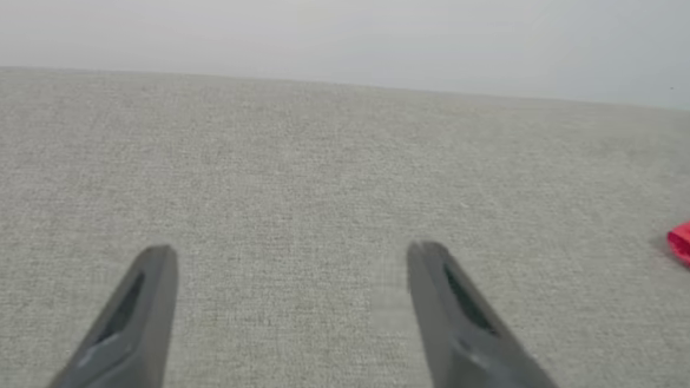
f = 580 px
Camera distance of pixel (86, 105)? (in mm) 372
Not the pixel distance, the real one: how far is pixel (297, 1) from pixel (149, 282)? (in mm) 461
is pixel (389, 32) further away than 1000 millimeters from cam
Yes or no? No
Estimate the distance from the camera to pixel (297, 1). (in mm) 513
How far into the scene is pixel (611, 127), counting from the camera? (in mm) 427
Please report how much more distance separates the camera from pixel (67, 300) than from pixel (149, 282). (in mm) 141
Depth of pixel (566, 243) from the viewer? (in mm) 303
